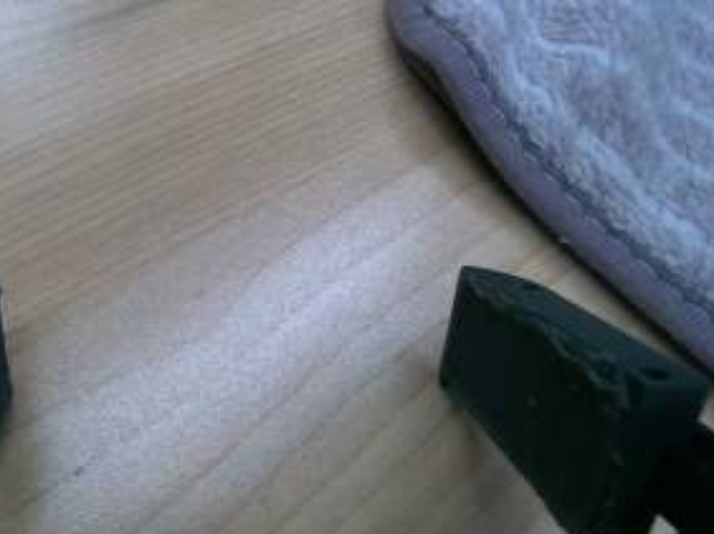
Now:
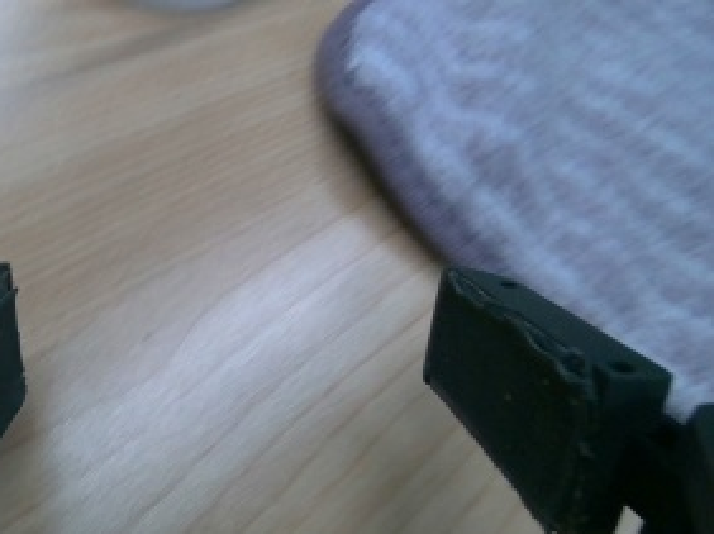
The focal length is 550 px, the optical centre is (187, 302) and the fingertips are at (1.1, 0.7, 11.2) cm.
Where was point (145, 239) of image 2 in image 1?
[197, 189]
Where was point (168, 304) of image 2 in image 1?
[221, 260]
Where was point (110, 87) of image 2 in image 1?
[160, 28]
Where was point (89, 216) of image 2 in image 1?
[137, 165]
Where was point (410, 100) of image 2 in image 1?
[498, 31]
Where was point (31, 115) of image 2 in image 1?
[75, 58]
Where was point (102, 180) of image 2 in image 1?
[151, 127]
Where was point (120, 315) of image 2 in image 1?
[168, 270]
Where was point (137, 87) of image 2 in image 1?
[190, 27]
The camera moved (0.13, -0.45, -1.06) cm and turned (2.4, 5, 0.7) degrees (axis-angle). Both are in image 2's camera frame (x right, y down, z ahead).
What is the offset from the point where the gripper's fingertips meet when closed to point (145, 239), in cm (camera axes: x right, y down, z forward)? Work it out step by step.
In image 1: (197, 189)
Lens distortion: small
With the camera's turn undone = (197, 189) rotated by (-2.4, -5, -0.7) degrees = (148, 213)
Disparity in y = 213 − 239 = -26 px
Pixels from centre = 213 − 302 = -89 px
Depth = (focal length × move down − pixels from centre × move ahead) / disparity = (550 × (-0.45) − (-89) × (-1.06)) / (-26) = (-247.5 − 94.34) / (-26) = -341.84 / (-26) = 13.1 cm
Right of the camera = (x − centre x) × depth / focal length = (145 − 187) × 13.1 / 550 = -1.0 cm
Down from the camera = (y − centre y) × depth / focal length = (239 − 302) × 13.1 / 550 = -1.5 cm
From the fingertips = (right, down, depth) − fingertips = (-1.0, -1.5, 13.1) − (1.1, 0.7, 11.2) = (-2.1, -2.2, 1.9) cm
Between the fingers? no
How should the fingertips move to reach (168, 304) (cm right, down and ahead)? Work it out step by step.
In image 1: (221, 260)
Lens distortion: small
With the camera's turn undone = (221, 260) rotated by (-2.4, -5, -0.7) degrees = (173, 283)
Disparity in y = 283 − 304 = -21 px
Pixels from centre = 283 − 302 = -19 px
Depth = (focal length × move down − pixels from centre × move ahead) / disparity = (550 × (-0.45) − (-19) × (-1.06)) / (-21) = (-247.5 − 20.14) / (-21) = -267.64 / (-21) = 12.7 cm
Right of the camera = (x − centre x) × depth / focal length = (168 − 187) × 12.7 / 550 = -0.4 cm
Down from the camera = (y − centre y) × depth / focal length = (304 − 302) × 12.7 / 550 = 0.0 cm
From the fingertips = (right, down, depth) − fingertips = (-0.4, 0.0, 12.7) − (1.1, 0.7, 11.2) = (-1.5, -0.7, 1.5) cm
Between the fingers? no
